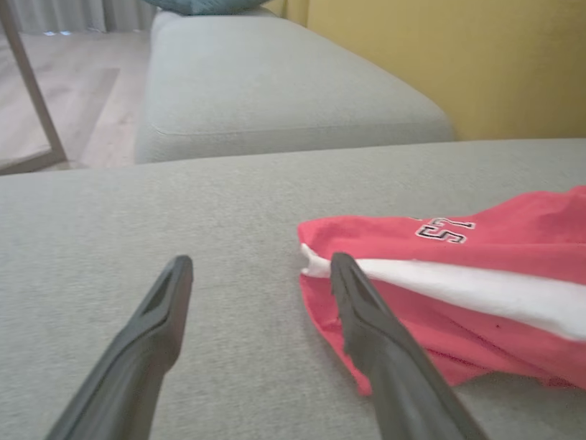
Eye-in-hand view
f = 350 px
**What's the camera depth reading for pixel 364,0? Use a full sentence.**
The distance between the lens and pixel 364,0 is 100.8 cm.

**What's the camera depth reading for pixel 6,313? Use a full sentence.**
The distance between the lens and pixel 6,313 is 18.9 cm.

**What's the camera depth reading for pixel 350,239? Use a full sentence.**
The distance between the lens and pixel 350,239 is 22.2 cm.

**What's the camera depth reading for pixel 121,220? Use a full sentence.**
The distance between the lens and pixel 121,220 is 26.9 cm.

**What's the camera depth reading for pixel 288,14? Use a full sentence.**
The distance between the lens and pixel 288,14 is 163.0 cm.

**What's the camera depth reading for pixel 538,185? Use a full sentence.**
The distance between the lens and pixel 538,185 is 34.8 cm.

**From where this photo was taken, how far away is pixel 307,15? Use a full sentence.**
The depth at pixel 307,15 is 145.5 cm.

